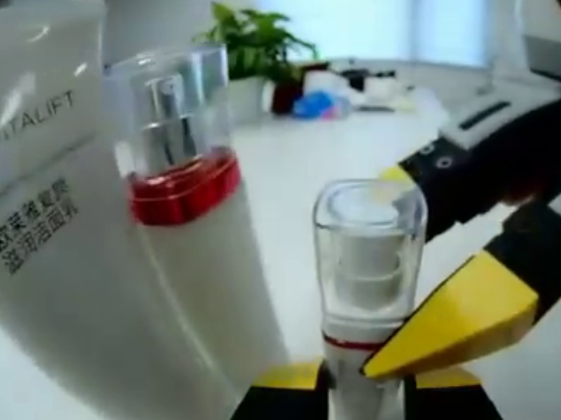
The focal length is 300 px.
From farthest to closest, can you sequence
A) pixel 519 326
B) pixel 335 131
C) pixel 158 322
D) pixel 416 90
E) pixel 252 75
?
pixel 416 90 → pixel 252 75 → pixel 335 131 → pixel 158 322 → pixel 519 326

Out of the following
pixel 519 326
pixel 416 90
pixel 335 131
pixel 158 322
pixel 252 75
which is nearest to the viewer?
pixel 519 326

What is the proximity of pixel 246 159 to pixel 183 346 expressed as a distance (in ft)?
1.494

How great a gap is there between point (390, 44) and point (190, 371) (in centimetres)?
218.3

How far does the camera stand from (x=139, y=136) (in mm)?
77

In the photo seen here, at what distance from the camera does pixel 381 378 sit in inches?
2.65

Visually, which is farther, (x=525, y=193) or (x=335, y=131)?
(x=335, y=131)

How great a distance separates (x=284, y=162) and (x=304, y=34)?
1.830 m

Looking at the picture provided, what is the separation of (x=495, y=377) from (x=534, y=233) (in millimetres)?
126

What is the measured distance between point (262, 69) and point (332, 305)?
765mm

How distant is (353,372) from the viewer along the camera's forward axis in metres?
0.083

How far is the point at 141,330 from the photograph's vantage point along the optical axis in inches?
2.77

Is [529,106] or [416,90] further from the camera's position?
[416,90]

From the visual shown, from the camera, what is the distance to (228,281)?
0.097m

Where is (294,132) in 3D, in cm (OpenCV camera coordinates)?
(2.7, -17.2, 65.3)

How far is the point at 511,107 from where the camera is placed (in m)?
0.084

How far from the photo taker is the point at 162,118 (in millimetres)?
80

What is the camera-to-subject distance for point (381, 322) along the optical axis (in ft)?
0.242

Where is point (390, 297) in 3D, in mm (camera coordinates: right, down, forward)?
(29, 23, 73)

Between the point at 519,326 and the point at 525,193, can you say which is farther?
the point at 525,193

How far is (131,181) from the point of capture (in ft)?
0.255

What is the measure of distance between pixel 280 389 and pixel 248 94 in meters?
0.819

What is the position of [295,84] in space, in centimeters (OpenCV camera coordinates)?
(3.0, -36.8, 83.0)
